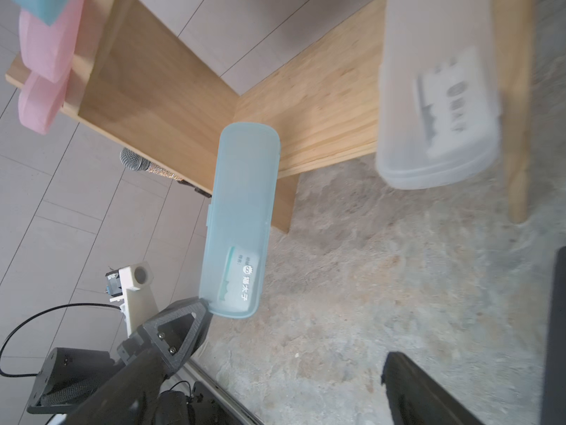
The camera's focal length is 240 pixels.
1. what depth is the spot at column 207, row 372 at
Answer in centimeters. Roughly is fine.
59
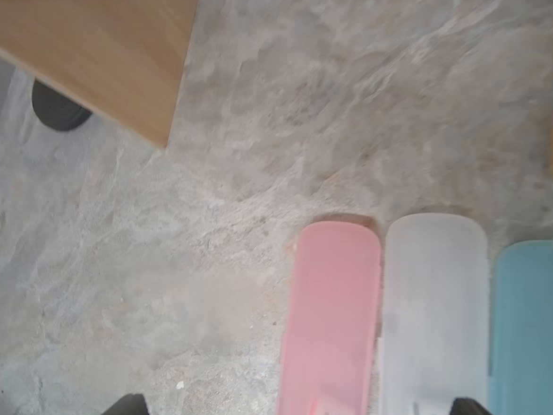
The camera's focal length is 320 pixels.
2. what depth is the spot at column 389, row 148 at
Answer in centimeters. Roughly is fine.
29
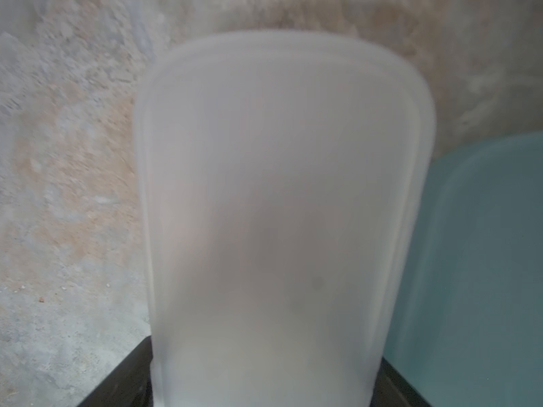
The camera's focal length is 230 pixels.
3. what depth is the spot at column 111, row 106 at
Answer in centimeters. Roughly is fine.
9
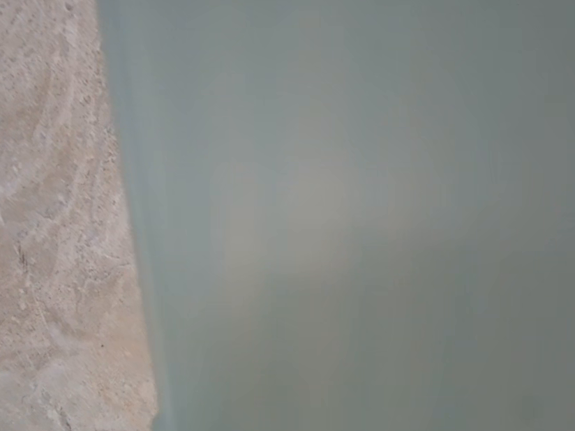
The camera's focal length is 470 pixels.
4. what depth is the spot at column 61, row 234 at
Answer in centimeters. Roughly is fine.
23
